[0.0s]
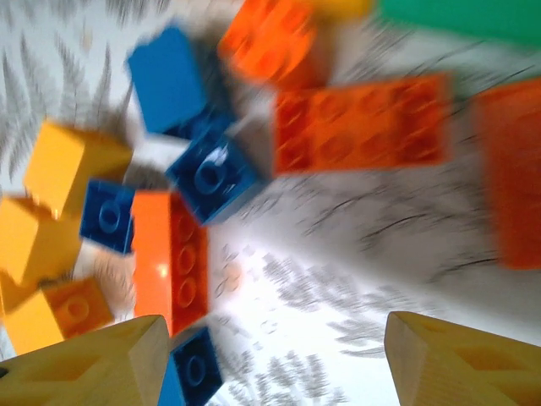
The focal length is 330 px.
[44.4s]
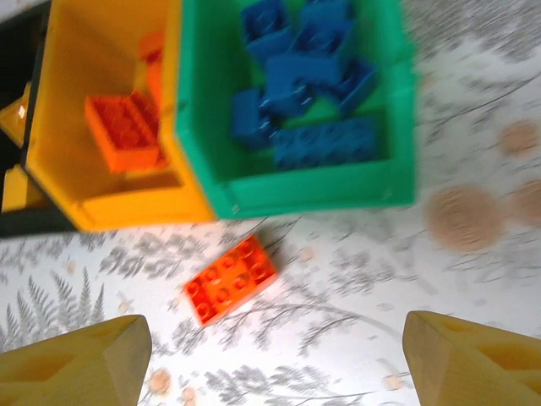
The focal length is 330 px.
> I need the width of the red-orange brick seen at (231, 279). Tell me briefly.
The red-orange brick seen at (231, 279) is roughly 33 mm across.
